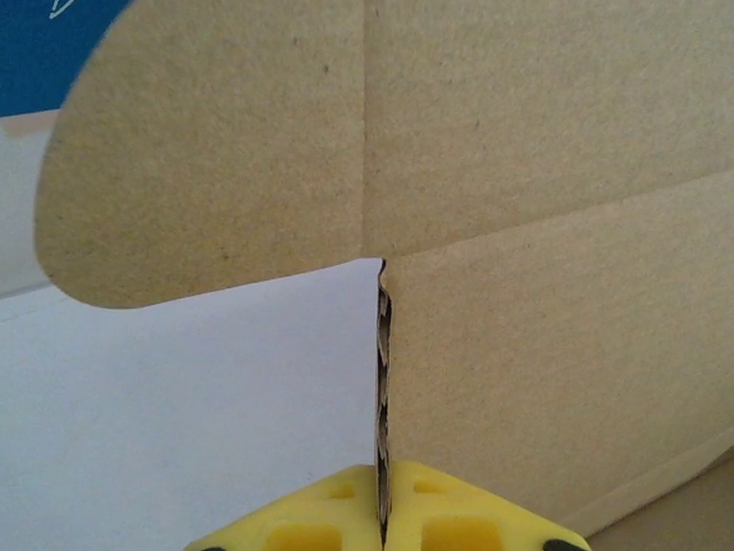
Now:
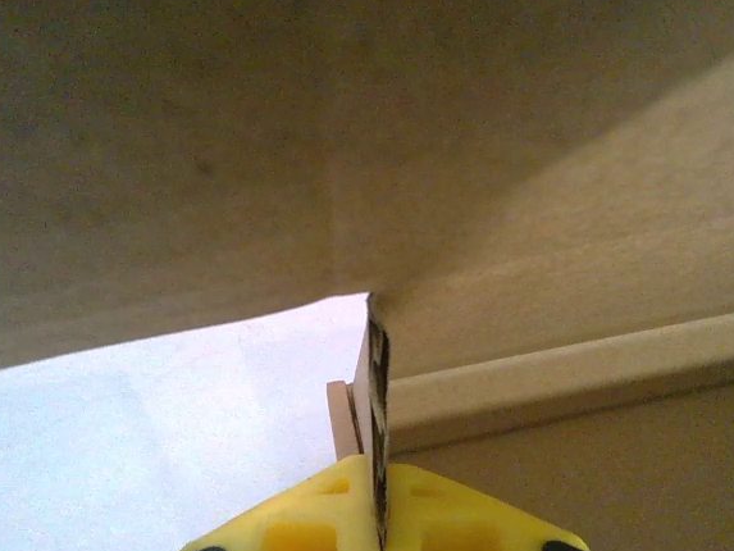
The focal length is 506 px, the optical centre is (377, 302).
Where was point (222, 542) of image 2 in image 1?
on the gripper
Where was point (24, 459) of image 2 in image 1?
out of view
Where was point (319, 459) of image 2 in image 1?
[262, 495]
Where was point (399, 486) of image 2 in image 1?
on the gripper
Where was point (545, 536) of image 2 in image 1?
on the gripper
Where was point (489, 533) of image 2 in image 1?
on the gripper
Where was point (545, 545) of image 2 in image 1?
on the gripper
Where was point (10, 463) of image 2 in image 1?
out of view
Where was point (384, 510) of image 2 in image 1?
on the gripper
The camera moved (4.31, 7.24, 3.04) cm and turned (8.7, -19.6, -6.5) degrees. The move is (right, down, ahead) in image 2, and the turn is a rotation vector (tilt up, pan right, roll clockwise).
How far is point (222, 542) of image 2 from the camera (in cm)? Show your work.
Match in image 1: it moves with the camera, so can't triangulate
Depth: about 6.4 cm
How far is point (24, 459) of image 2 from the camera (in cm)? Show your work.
Match in image 1: out of view, so can't triangulate
Depth: about 25.4 cm
